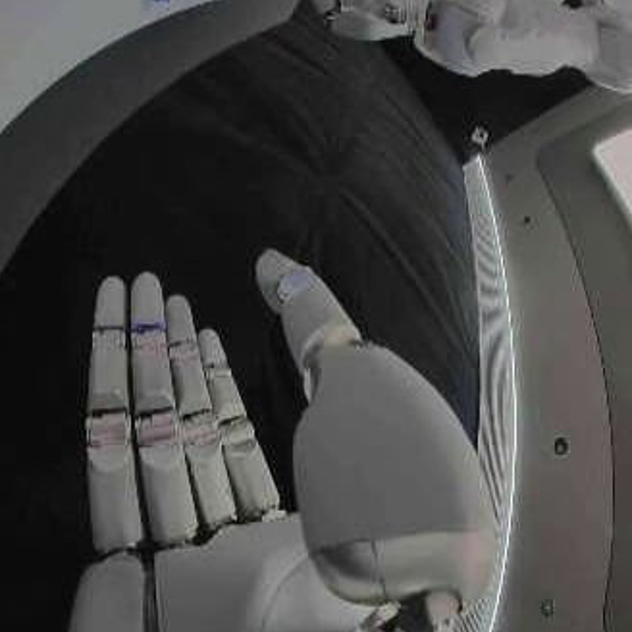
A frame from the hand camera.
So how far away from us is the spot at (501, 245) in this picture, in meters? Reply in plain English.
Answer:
The distance between the lens and the spot at (501, 245) is 1.65 m.
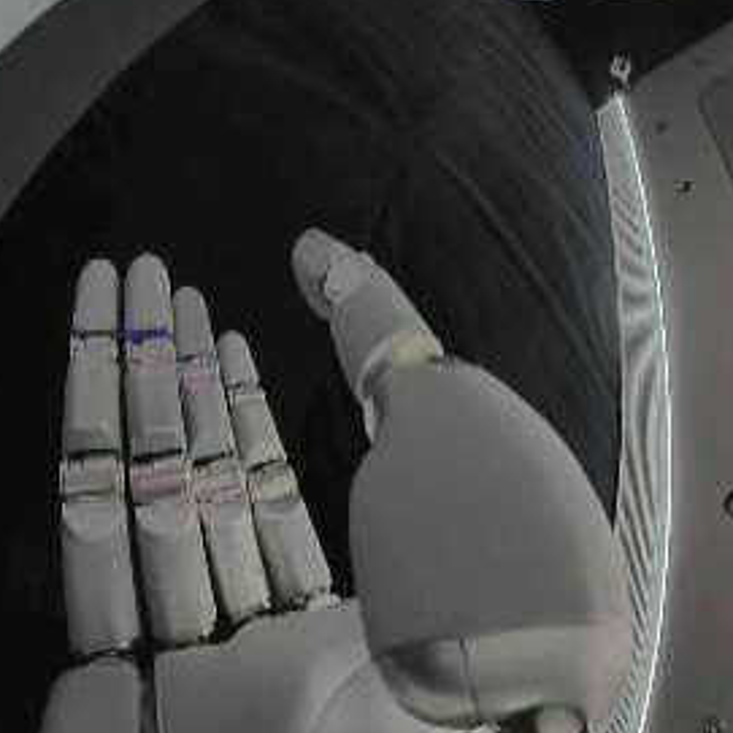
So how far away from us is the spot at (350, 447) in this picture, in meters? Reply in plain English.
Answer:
The distance between the lens and the spot at (350, 447) is 0.60 m.
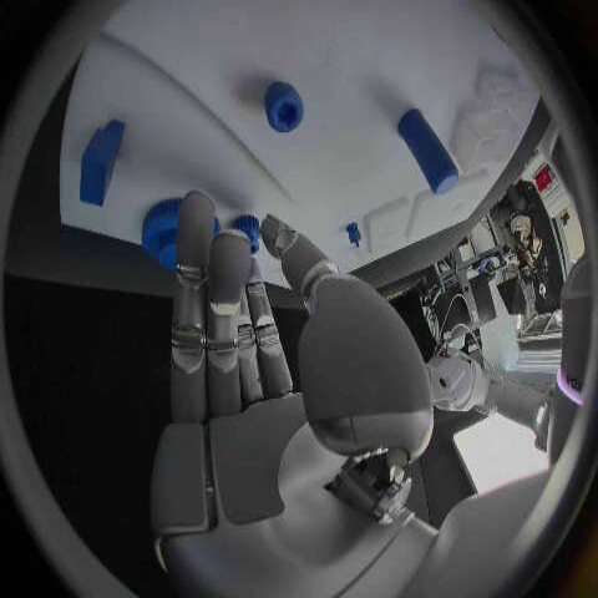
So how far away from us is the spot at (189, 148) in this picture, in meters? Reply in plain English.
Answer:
The distance between the lens and the spot at (189, 148) is 0.06 m.
